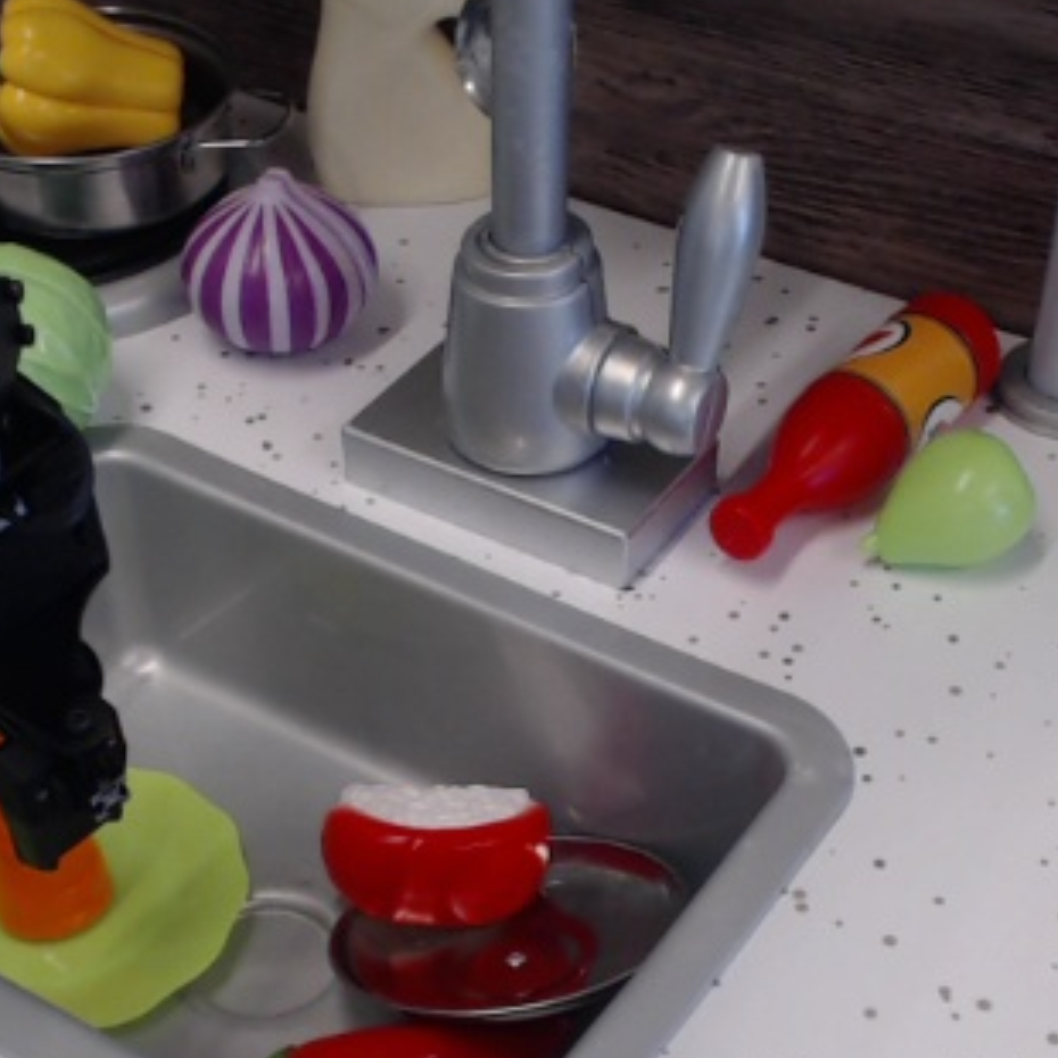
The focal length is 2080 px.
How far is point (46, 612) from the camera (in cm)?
45.9
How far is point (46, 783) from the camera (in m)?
0.457
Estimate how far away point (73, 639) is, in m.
0.455
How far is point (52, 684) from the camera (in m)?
0.448
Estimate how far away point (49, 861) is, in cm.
48.4
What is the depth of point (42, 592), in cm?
45.6
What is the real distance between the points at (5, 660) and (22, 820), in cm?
3.8
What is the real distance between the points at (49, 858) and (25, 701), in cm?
5.1
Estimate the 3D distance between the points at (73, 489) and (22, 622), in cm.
3.4
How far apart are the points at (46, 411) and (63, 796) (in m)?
0.087
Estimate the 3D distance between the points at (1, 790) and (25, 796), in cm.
1.0
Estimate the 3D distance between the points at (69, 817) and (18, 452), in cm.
9.8
